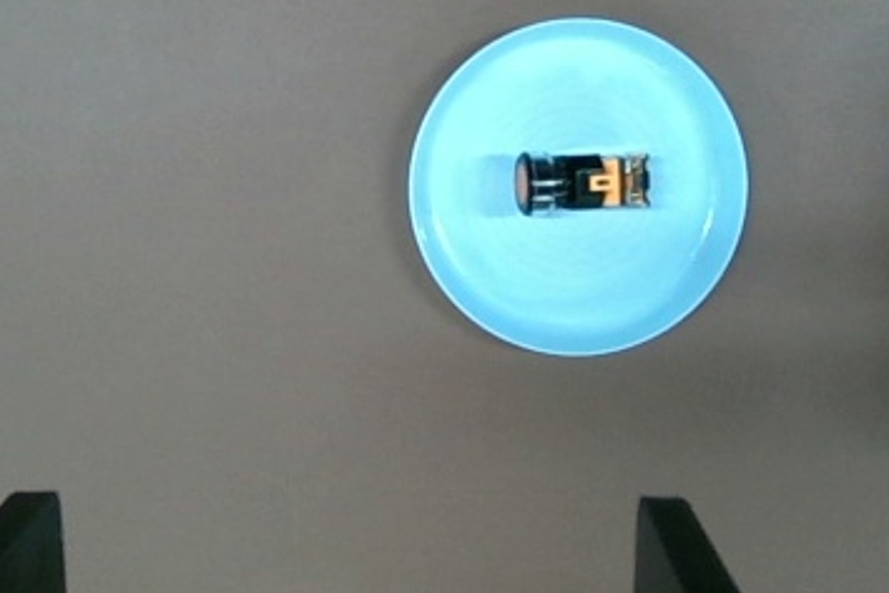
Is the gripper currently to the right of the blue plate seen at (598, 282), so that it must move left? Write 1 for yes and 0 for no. 0
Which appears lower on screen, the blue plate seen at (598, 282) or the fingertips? In the image, the fingertips appear lower than the blue plate seen at (598, 282).
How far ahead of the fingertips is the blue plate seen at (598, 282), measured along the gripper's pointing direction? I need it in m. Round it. Close to 0.38 meters.
